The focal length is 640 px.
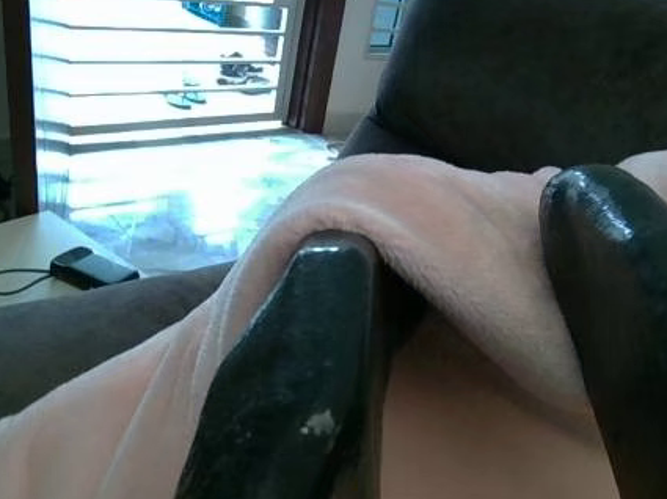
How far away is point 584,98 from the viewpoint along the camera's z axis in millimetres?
493

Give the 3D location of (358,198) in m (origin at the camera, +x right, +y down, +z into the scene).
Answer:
(0.004, -0.008, 0.091)

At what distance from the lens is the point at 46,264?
102.2 cm

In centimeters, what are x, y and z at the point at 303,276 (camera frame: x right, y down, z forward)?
(-0.3, 0.3, 7.0)

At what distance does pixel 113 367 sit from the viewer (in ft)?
0.496

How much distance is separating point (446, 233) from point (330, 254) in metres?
0.021

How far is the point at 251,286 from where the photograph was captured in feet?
0.305

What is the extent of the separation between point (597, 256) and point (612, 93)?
46.4 cm

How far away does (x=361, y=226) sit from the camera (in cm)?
8.5

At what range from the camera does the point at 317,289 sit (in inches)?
2.68

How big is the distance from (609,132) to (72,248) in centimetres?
85.3

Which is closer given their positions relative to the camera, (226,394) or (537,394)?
(226,394)

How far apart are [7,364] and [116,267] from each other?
51.0cm

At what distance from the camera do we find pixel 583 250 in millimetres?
78

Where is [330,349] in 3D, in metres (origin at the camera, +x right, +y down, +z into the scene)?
(0.000, 0.010, 0.062)

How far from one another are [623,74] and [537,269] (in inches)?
17.98

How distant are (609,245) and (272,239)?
46 mm

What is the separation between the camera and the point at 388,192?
9.1cm

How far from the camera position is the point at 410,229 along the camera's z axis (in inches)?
3.36
